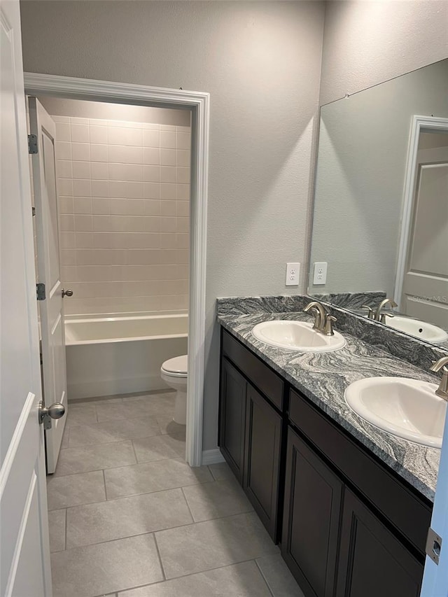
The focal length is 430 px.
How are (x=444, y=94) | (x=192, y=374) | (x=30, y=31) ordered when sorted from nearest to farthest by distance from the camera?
(x=444, y=94)
(x=30, y=31)
(x=192, y=374)

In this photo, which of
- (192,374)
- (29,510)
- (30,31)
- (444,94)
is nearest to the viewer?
(29,510)

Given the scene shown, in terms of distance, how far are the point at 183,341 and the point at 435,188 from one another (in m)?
2.40

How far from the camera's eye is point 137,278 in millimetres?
4004

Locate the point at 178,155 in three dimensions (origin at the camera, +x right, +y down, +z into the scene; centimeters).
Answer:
(-41, -130, 393)

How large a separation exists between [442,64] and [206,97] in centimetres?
108

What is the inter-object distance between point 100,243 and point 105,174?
23.4 inches

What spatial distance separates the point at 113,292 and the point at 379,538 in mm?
3225

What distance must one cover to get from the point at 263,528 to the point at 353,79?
221cm

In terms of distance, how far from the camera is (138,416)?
316 centimetres

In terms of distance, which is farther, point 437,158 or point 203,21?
point 203,21

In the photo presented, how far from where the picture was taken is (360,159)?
2125 mm

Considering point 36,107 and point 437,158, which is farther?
point 36,107

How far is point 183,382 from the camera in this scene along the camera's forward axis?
115 inches

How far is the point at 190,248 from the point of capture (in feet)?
7.72

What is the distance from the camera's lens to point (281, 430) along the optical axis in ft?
5.74

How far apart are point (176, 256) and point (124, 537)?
255 cm

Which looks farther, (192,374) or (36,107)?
(192,374)

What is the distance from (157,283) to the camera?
161 inches

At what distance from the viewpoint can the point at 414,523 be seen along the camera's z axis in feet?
3.37

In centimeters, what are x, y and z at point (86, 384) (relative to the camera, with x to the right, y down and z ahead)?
(-108, 68, 340)

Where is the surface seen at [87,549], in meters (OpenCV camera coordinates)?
(-0.61, 1.12, 1.93)

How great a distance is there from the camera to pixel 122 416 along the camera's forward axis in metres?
3.16
